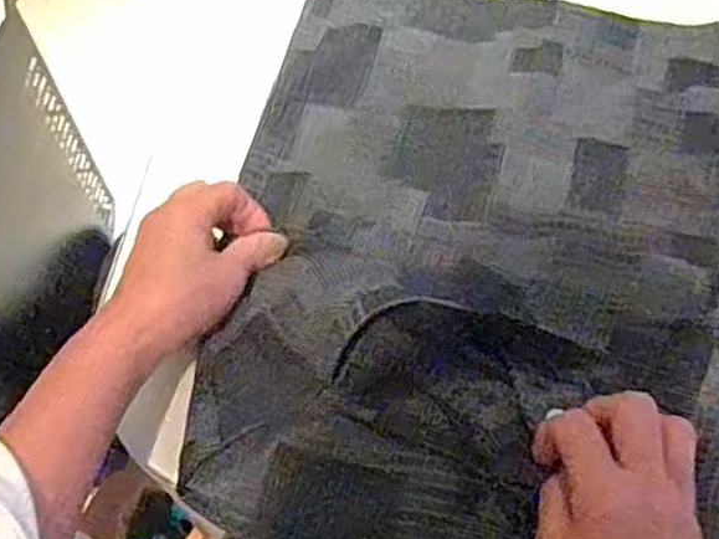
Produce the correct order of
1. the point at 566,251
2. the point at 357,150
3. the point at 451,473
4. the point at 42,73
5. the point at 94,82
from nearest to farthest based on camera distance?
the point at 451,473 < the point at 566,251 < the point at 357,150 < the point at 42,73 < the point at 94,82

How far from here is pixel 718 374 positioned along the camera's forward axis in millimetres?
460

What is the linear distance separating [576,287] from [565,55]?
0.192m

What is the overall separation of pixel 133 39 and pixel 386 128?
3.682 ft

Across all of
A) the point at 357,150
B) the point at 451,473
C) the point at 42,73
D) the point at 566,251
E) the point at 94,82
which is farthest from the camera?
the point at 94,82

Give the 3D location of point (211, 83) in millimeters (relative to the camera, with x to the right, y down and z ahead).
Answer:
(-282, -355, 1625)

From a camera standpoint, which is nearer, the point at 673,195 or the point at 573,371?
the point at 573,371

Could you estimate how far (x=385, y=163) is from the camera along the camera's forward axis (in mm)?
572

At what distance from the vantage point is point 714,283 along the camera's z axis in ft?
1.615

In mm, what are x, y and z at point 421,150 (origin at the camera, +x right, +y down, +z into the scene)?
(44, -81, 576)

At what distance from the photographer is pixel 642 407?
0.396 metres

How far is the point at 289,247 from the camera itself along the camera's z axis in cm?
52.1

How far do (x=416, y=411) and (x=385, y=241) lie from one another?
0.385 feet

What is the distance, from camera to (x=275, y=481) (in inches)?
18.06

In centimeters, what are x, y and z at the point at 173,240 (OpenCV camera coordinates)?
(-10.1, -1.5, 45.6)

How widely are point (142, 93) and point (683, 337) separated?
53.16 inches

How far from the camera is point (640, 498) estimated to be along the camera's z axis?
1.210 feet

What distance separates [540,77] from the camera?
59.1 centimetres

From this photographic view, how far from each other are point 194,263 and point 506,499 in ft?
0.701

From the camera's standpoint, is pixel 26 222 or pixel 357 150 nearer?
pixel 357 150

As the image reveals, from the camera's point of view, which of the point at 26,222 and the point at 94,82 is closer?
the point at 26,222

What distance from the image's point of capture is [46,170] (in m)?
0.920

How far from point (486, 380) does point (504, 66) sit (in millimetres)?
252
